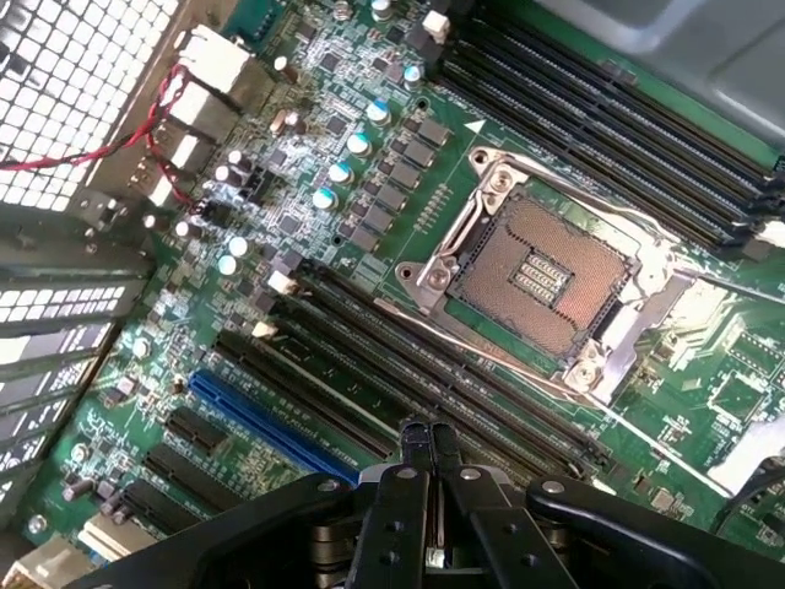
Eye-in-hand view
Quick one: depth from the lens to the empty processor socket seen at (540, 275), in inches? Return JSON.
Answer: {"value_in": 7.8}
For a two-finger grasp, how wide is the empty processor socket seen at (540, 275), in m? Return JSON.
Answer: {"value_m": 0.059}
